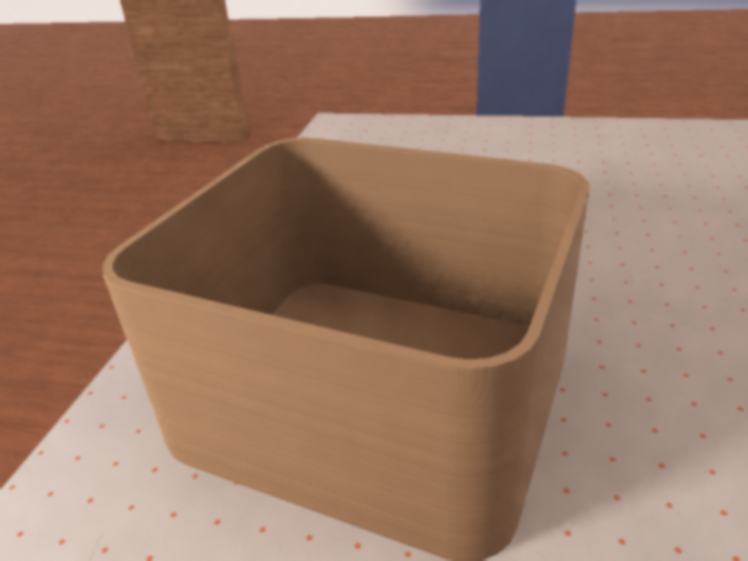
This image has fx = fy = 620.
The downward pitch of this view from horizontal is 34°.
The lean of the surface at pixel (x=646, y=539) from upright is 90°.
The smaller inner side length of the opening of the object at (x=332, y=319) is 15.0 centimeters.
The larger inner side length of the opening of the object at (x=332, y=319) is 17.1 centimeters.
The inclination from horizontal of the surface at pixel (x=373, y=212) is 90°.
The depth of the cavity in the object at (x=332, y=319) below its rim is 10.0 centimeters.
